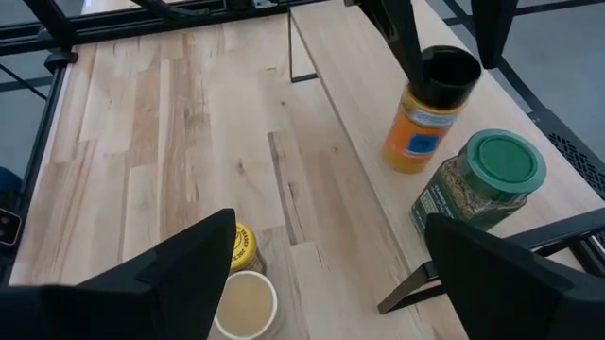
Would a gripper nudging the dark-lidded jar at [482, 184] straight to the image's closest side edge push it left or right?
Right

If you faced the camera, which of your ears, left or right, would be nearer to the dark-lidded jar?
Left

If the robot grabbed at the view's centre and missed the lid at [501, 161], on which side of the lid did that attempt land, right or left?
Left

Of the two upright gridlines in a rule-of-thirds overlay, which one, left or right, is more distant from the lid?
Left

